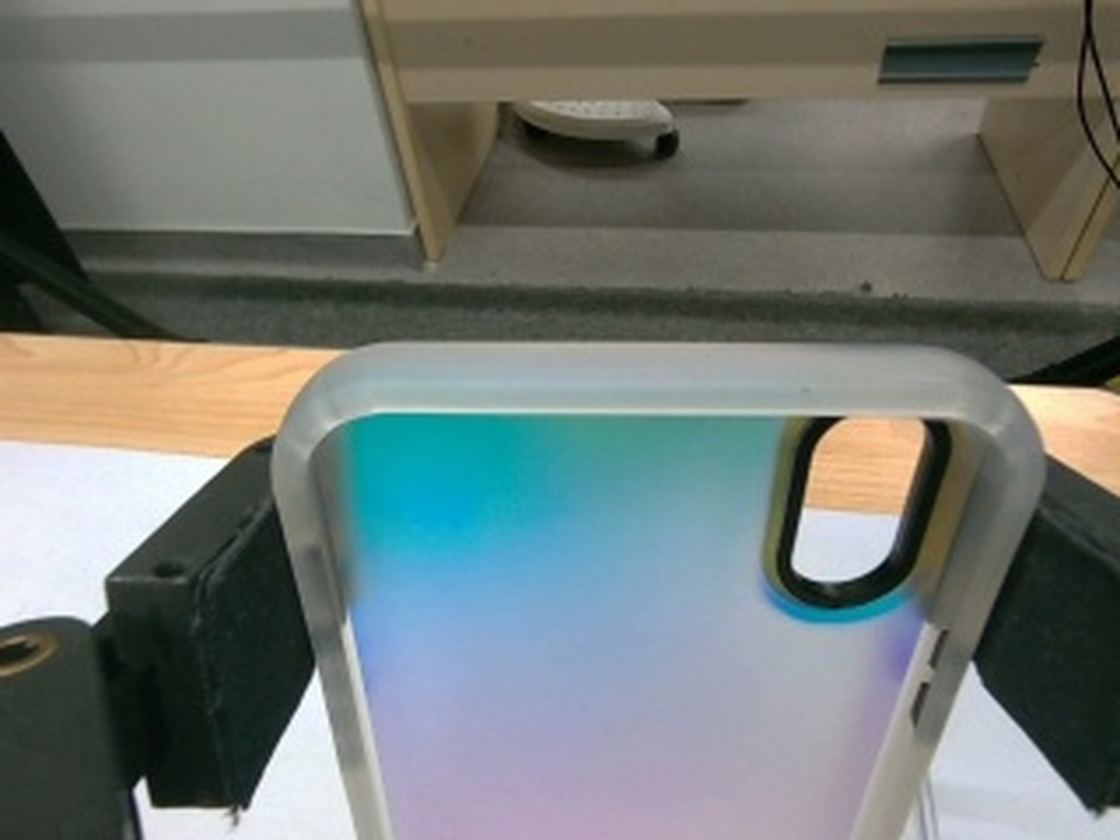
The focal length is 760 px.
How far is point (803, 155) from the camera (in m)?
1.735
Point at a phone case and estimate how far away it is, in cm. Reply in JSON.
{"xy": [600, 684], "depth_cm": 8.0}
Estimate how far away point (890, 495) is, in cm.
30.0
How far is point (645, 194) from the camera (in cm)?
167.5
